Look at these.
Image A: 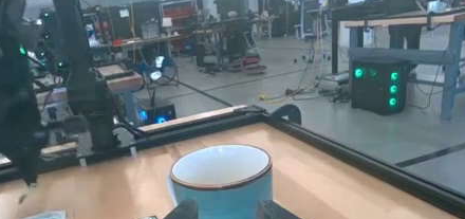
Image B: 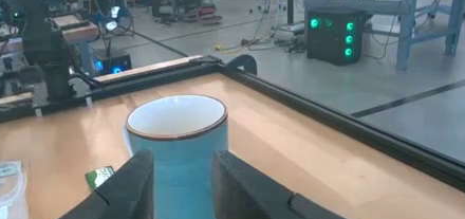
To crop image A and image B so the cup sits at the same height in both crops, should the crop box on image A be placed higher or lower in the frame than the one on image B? lower
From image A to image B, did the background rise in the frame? yes
